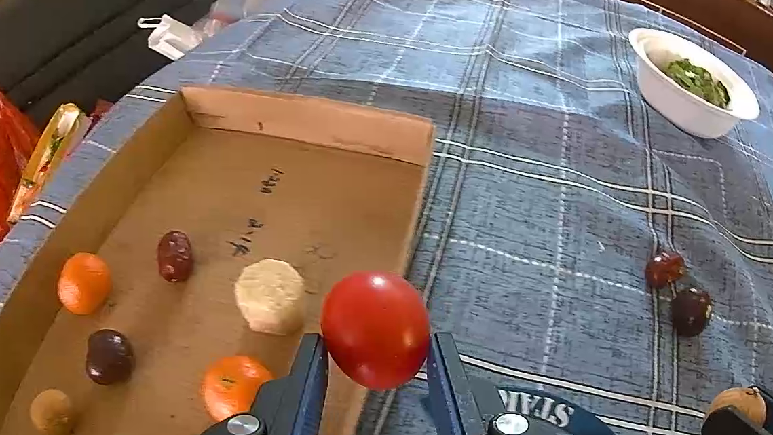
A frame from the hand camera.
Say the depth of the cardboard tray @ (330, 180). 0.273 meters.
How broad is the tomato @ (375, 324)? 0.029 meters.
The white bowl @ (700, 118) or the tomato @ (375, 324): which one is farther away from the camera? The white bowl.
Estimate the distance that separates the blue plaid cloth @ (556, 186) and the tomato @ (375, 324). 0.210 meters.
